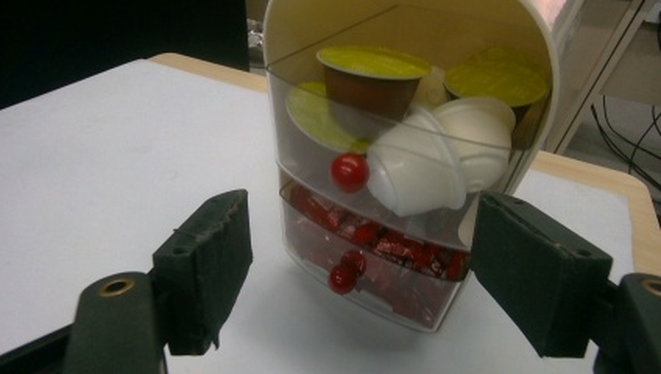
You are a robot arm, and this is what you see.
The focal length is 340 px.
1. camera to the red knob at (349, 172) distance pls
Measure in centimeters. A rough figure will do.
14 centimeters.
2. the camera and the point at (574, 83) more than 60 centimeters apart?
Yes.
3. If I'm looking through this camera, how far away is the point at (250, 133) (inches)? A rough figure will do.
16 inches.
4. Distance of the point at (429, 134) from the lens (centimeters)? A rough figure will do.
14 centimeters.
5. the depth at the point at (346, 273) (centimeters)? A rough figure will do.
20 centimeters.
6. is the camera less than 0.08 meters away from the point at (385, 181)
No.
